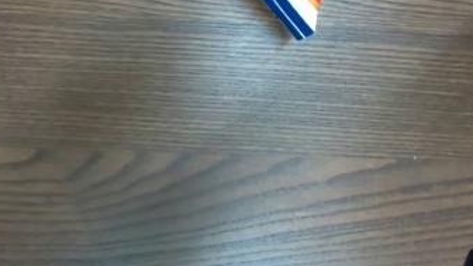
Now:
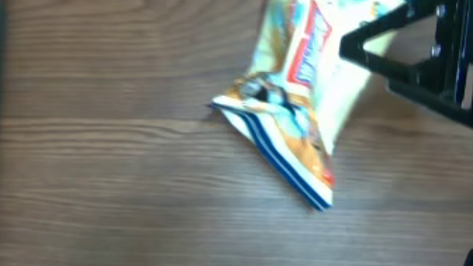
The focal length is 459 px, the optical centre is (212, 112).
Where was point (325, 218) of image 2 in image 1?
[303, 51]
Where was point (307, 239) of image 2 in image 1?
[277, 76]
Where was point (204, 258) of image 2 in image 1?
[147, 95]
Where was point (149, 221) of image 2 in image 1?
[75, 48]
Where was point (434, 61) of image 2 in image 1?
out of view
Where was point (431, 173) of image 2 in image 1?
out of view
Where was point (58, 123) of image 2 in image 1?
out of view
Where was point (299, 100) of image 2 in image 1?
out of view
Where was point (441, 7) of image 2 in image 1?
out of view
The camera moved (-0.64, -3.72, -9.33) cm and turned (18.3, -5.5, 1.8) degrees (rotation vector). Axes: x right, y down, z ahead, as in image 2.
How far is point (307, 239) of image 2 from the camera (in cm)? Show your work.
Same point in image 1: (277, 76)
Lens distortion: small
Without the rotation = (277, 76) rotated by (-18.3, 5.5, -1.8) degrees = (327, 223)
Shift in x = 327 - 307 = 20 px
Pixels from centre = 327 - 212 = 115 px
Depth = (focal length * move right - pixels from centre * move ahead) / shift = (459 * (-0.64) - 115 * (-9.33)) / 20 = (-293.76 - (-1072.95)) / 20 = 779.19 / 20 = 39.0 cm
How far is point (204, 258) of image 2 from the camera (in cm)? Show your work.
Same point in image 1: (147, 95)
Lens distortion: small
Without the rotation = (147, 95) rotated by (-18.3, 5.5, -1.8) degrees = (192, 246)
Shift in x = 192 - 204 = -12 px
Pixels from centre = 192 - 212 = -20 px
Depth = (focal length * move right - pixels from centre * move ahead) / shift = (459 * (-0.64) - (-20) * (-9.33)) / (-12) = (-293.76 - 186.6) / (-12) = -480.36 / (-12) = 40.0 cm
